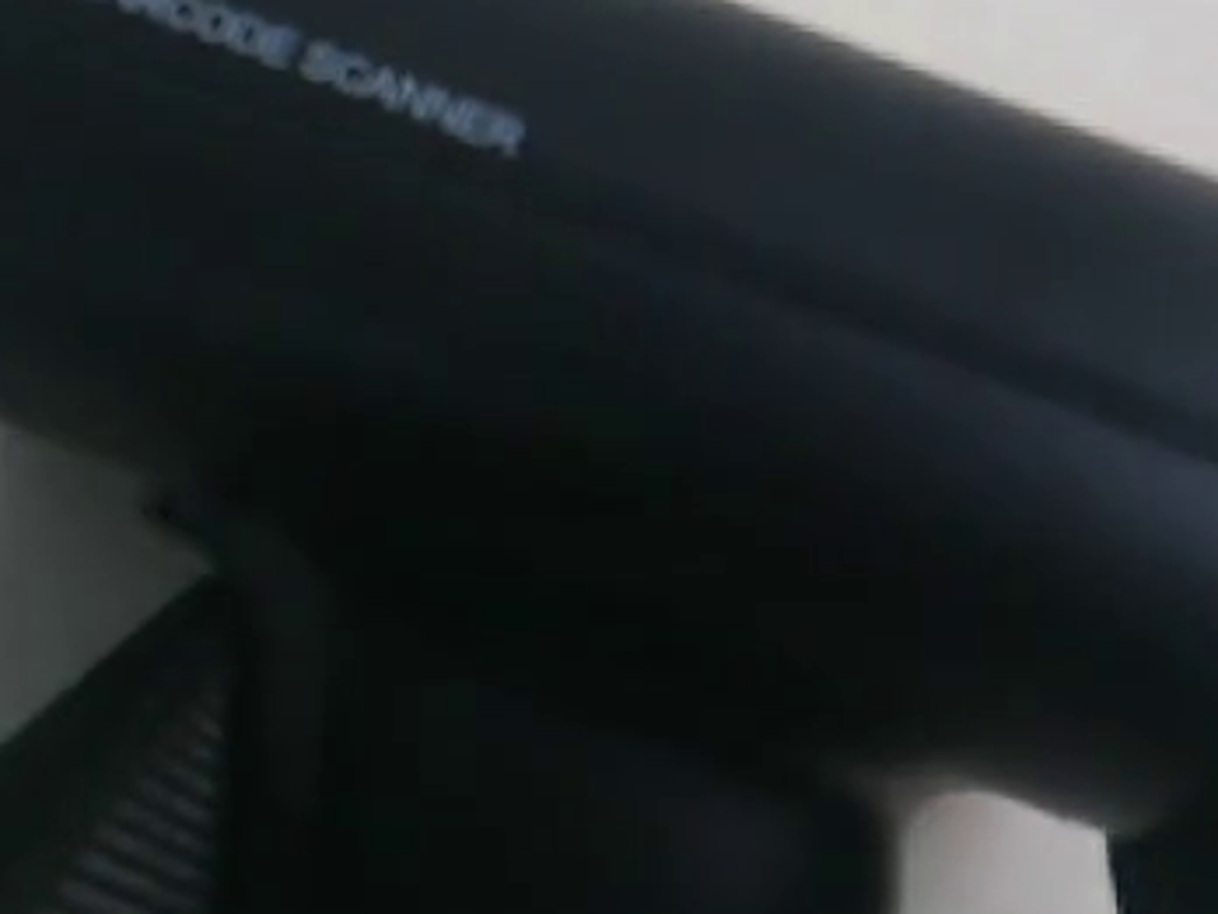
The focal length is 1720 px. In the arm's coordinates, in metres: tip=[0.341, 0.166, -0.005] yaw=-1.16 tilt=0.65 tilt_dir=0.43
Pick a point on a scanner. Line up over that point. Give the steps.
Scanner: at (460, 299)
Spot straight below the gripper: (687, 683)
Gap right in the image ≈ -0.013 m
Gap up in the image ≈ 0.018 m
Image right, in the arm's axes = (cos(yaw), sin(yaw)) = (cos(-1.16), sin(-1.16)) = (0.399, -0.917)
Image up, in the arm's axes = (-sin(yaw), cos(yaw)) = (0.917, 0.399)
Move = gap right × image right + gap up × image up = -0.013 × (0.399, -0.917) + 0.018 × (0.917, 0.399) = (0.011, 0.019) m
Target = tip + move = (0.341, 0.166) + (0.011, 0.019) = (0.352, 0.185) m
Length of the move = √(0.011² + 0.019²) = 0.022 m
Lined up before the move (within 0.02 m)? 0.022 ≥ 0.02, so no
